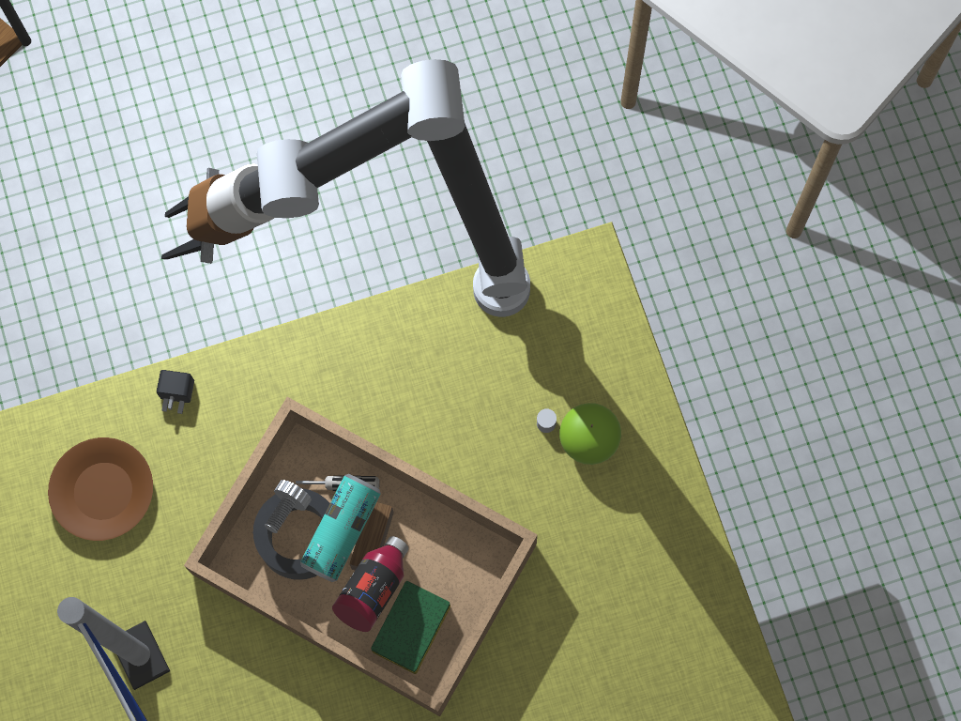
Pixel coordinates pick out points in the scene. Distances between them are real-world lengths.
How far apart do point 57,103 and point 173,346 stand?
515mm

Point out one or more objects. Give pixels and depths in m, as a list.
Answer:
- cap (546, 421): 2.488 m
- plug (175, 389): 2.498 m

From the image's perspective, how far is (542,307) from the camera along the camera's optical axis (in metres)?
2.562

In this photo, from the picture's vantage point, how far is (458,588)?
245.3 cm

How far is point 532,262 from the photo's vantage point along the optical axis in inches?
101.60

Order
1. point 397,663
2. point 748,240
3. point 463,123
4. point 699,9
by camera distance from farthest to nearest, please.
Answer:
point 748,240, point 699,9, point 397,663, point 463,123

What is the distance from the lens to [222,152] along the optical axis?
3319 mm

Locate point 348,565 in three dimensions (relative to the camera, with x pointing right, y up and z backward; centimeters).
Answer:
(-17.6, -27.4, -246.3)

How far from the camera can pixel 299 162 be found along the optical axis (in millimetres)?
1931

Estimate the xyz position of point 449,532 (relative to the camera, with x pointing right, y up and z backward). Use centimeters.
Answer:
(-4.2, -23.1, -247.3)

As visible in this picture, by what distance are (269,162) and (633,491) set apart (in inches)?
31.45

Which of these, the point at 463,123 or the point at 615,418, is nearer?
the point at 463,123

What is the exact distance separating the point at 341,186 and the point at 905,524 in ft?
3.757

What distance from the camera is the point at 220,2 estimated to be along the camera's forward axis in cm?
340.1

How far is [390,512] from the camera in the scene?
96.30 inches

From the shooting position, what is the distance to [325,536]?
2369 mm

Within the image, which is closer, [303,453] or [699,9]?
[303,453]

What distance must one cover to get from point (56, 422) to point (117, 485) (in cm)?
12.6
